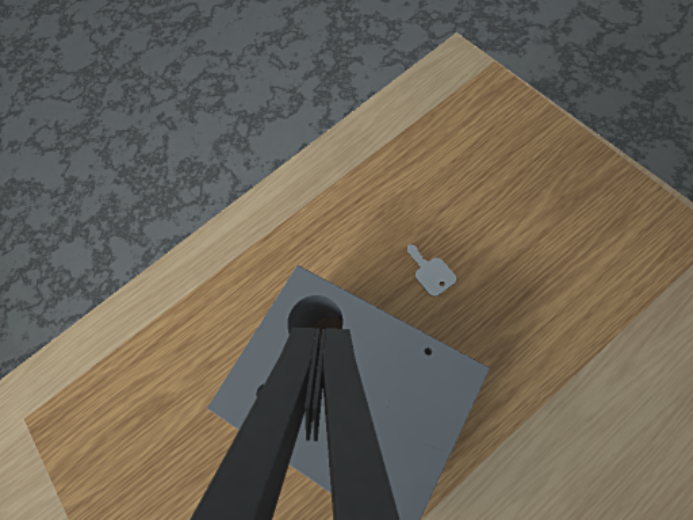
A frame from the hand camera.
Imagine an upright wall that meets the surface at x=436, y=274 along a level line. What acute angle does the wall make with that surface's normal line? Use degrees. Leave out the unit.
1
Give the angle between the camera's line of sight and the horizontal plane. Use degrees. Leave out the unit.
70
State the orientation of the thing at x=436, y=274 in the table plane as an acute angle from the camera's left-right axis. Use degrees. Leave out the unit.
54
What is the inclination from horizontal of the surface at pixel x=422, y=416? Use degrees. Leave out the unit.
0
